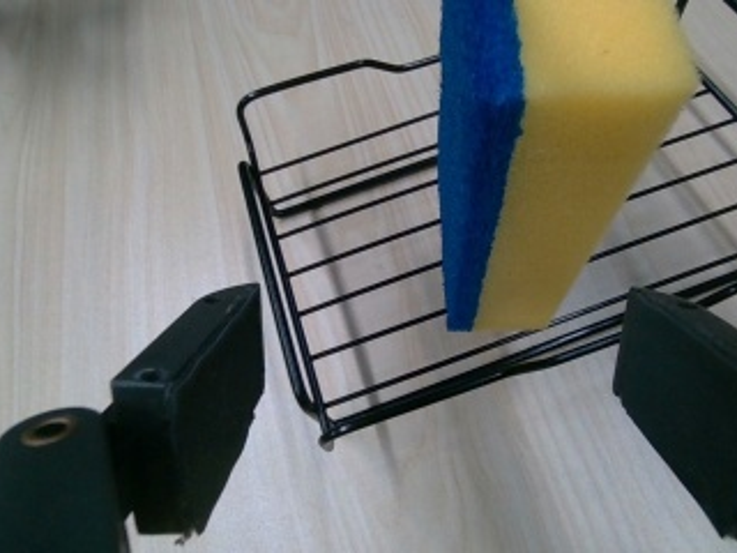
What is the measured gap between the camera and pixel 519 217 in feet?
0.34

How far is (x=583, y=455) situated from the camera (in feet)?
0.58

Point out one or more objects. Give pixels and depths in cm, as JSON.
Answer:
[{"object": "sponge", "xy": [556, 148], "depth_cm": 8.5}]

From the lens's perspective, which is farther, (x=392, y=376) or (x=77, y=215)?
(x=77, y=215)

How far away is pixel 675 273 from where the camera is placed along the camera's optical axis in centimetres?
20.3

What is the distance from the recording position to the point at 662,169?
225 mm

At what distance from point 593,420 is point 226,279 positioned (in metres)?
0.17

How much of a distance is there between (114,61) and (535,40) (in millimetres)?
334

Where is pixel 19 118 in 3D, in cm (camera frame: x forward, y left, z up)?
(31.9, 21.7, 9.8)

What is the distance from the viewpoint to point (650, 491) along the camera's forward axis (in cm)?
16.9

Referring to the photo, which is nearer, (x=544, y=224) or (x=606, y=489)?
(x=544, y=224)

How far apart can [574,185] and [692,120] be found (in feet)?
0.63

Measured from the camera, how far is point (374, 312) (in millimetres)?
218

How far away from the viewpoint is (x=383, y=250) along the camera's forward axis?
0.23 metres

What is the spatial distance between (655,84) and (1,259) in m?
0.30

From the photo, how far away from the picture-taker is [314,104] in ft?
0.93

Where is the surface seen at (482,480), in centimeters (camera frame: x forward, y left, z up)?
(18.1, -4.2, -7.4)

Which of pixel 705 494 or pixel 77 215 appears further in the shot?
pixel 77 215
